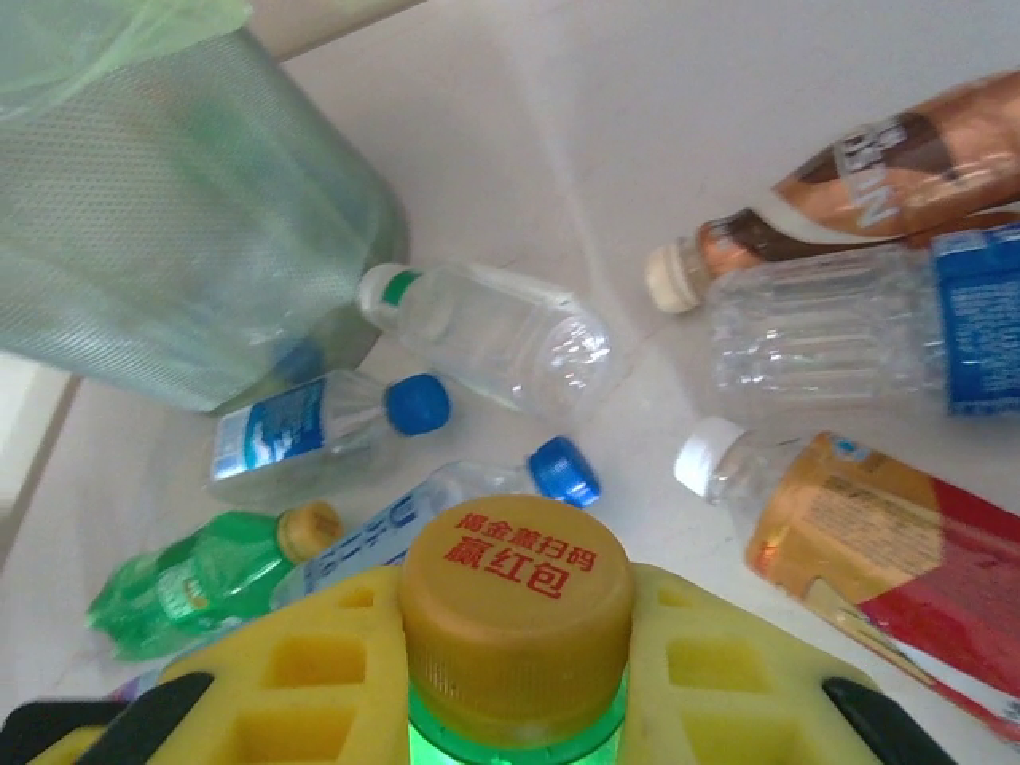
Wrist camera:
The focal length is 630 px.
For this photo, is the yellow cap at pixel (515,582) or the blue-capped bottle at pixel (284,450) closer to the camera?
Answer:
Closer: the yellow cap
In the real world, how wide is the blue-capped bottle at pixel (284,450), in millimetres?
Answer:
Around 57 mm, I'd say.
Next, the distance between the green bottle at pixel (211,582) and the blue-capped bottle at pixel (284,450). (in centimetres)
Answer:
Close to 7.6 cm.
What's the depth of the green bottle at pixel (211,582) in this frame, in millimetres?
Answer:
Approximately 321 mm.
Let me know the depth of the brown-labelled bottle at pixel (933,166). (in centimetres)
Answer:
About 21.5 cm.
